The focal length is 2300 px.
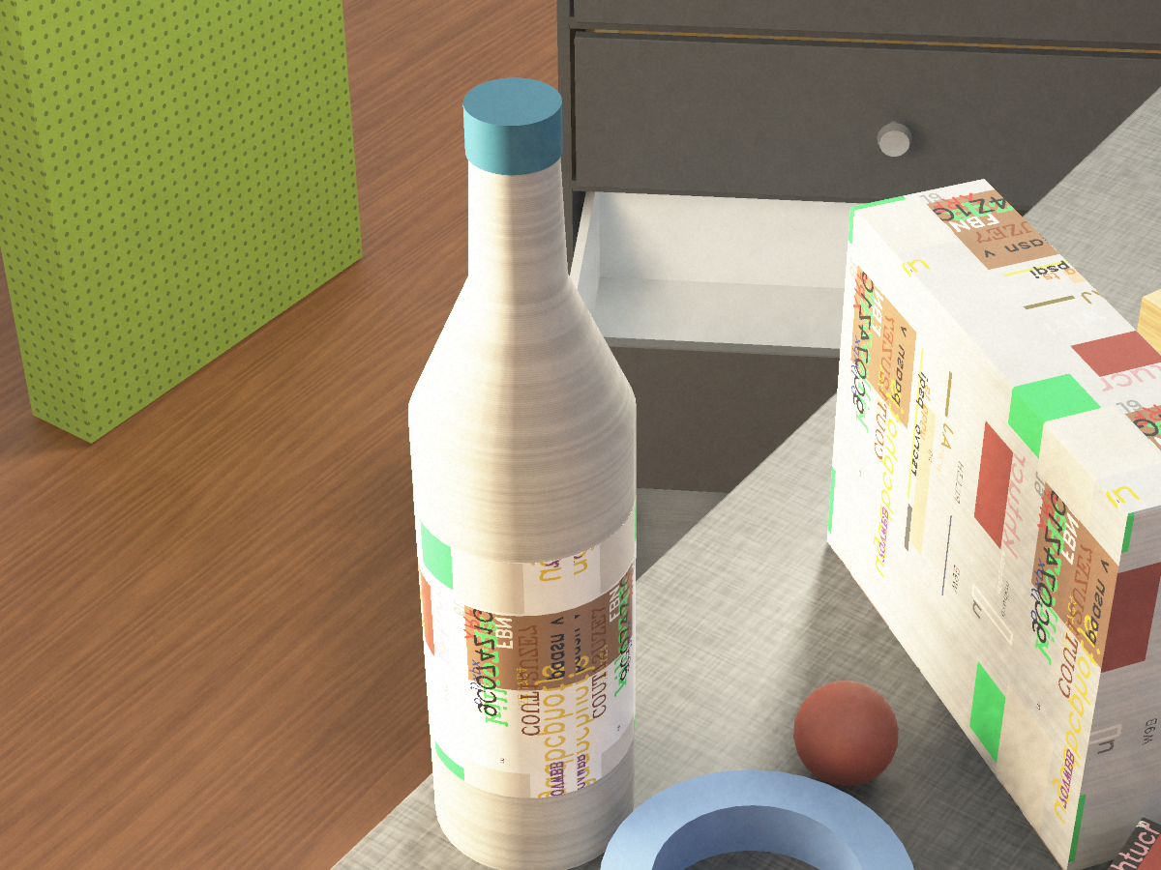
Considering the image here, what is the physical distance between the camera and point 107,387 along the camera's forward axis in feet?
7.930

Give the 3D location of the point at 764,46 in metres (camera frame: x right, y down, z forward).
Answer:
(0.147, -0.311, 1.839)

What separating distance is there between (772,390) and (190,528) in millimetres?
775

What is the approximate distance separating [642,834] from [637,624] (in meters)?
0.142

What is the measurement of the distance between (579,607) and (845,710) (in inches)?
5.43

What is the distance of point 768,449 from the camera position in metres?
1.816

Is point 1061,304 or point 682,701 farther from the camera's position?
point 682,701

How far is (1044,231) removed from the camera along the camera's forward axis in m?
1.197

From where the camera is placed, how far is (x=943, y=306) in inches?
32.99

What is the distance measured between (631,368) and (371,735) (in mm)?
495

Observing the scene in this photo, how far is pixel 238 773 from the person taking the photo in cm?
204.3

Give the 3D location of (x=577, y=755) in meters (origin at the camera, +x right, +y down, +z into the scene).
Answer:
(-0.001, 0.114, 0.815)

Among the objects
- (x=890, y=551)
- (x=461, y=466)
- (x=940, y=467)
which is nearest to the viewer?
(x=461, y=466)

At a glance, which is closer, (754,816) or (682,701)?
(754,816)

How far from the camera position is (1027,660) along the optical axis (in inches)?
32.84

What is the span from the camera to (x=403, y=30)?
10.446 feet

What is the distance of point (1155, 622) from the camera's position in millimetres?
777
